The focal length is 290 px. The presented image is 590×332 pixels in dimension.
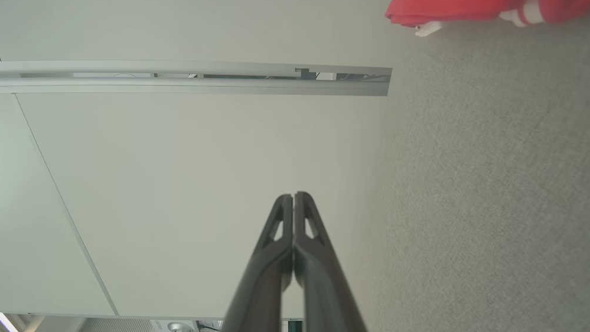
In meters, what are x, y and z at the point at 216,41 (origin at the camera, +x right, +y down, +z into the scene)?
(-0.192, -0.301, 0.711)

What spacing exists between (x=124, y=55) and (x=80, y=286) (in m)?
0.856

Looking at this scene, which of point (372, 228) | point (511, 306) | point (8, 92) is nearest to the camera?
point (511, 306)

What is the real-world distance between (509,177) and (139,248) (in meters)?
1.069

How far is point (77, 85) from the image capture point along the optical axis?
73.5cm

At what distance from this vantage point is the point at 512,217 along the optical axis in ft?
0.598

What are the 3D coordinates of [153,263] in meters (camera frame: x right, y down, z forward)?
(-0.501, 0.342, 1.001)

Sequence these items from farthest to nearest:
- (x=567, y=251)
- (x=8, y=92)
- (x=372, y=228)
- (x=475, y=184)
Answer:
(x=8, y=92), (x=372, y=228), (x=475, y=184), (x=567, y=251)

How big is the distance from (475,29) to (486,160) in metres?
0.106

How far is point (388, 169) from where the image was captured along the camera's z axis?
1.279 ft

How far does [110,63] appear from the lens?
0.724 meters

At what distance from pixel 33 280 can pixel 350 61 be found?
4.301 ft

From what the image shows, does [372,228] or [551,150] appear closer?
[551,150]

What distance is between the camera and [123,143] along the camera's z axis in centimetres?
81.2

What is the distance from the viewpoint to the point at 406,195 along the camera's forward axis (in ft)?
1.083

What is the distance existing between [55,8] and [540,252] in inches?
37.86

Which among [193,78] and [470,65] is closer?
[470,65]

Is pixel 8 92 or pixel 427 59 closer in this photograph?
pixel 427 59

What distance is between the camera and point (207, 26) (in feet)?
2.280

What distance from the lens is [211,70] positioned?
2.425ft

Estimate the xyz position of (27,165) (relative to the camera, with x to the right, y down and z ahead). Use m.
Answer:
(-0.777, -0.001, 0.814)

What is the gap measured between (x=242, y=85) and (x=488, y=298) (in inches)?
26.93

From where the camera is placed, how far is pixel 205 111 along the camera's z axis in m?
0.787
